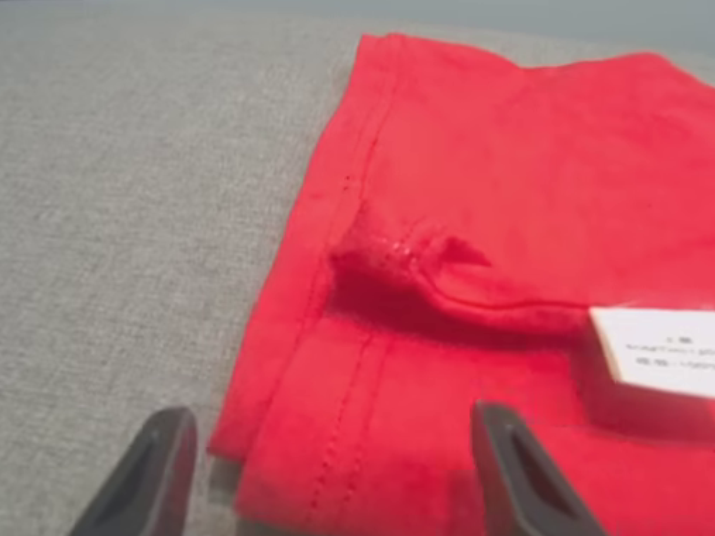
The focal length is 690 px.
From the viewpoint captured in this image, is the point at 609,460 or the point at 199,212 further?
the point at 199,212

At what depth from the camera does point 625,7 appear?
0.573m

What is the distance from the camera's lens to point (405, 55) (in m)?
0.270

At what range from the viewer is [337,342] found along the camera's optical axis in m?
0.148

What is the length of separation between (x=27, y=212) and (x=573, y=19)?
0.505m

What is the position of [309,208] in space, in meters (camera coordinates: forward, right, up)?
(0.194, -0.014, 0.016)

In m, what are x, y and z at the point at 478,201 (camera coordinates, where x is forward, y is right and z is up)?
(0.196, 0.033, 0.018)

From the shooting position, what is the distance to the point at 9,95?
0.877 ft

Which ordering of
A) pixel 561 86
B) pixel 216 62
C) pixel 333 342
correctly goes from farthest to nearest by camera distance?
pixel 216 62 > pixel 561 86 > pixel 333 342

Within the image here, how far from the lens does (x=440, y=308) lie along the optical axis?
5.79 inches

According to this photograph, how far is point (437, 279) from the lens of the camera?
15.1 centimetres

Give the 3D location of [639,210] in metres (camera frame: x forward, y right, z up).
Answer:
(0.198, 0.079, 0.016)

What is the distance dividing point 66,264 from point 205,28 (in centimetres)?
18.2

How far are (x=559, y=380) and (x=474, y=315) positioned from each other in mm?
22

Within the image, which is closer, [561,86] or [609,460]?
[609,460]

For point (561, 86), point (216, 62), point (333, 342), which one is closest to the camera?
point (333, 342)

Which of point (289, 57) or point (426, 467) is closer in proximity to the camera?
point (426, 467)

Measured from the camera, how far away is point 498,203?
19.5 centimetres

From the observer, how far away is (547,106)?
24.2cm

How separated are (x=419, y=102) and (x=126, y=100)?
0.110 meters

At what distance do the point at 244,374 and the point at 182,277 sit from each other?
4.5cm

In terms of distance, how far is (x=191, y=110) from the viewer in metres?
0.255

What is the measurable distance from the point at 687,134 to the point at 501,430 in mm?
175
